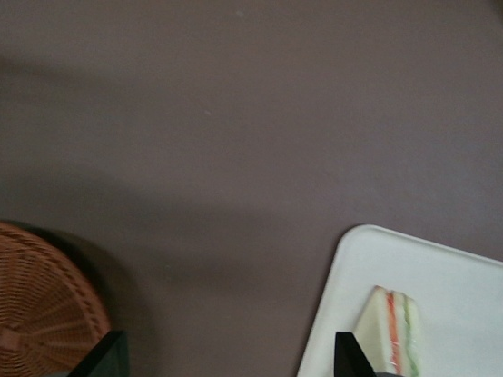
Still short of the tray at (485, 301) after the jaws advance 0.1m straight ahead? Answer yes or no.
Yes
gap between jaw tips and the sandwich at (391, 332)? Answer in a sentence.
From the fingertips, the distance to the sandwich at (391, 332) comes to 0.288m.
Is the basket at (22, 304) left or right of the robot hand? Answer in a sentence.
With the gripper as reference, the basket at (22, 304) sits to the left.
If the gripper moves 0.098m in the direction it points, is it still short of the basket at (22, 304), or not? Answer yes or no.
Yes
From the wrist camera, does the tray at (485, 301) show up left or right of the gripper? Answer in a sentence.
To reach the tray at (485, 301), the hand has to go right.
